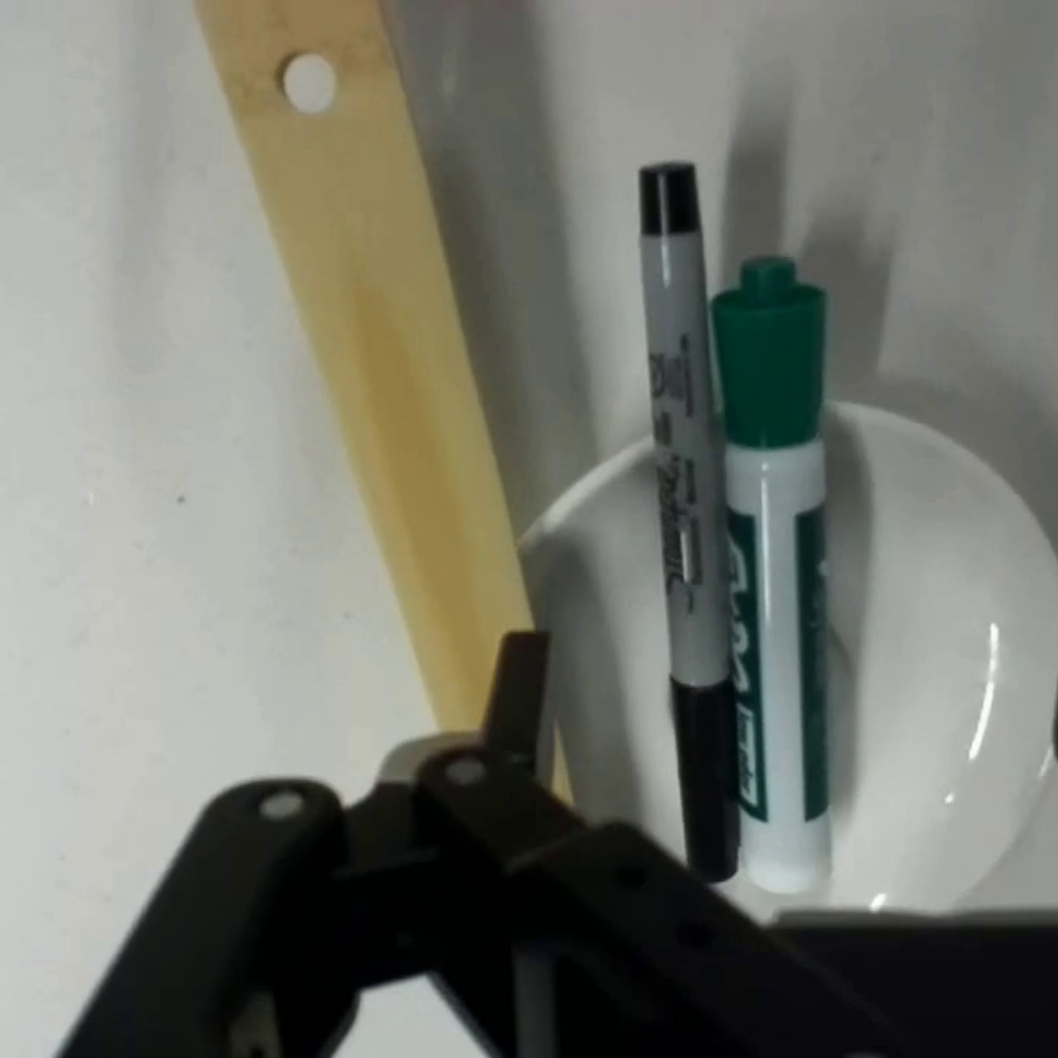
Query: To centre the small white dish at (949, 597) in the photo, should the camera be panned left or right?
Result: right
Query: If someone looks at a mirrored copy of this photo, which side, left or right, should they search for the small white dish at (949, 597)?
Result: left
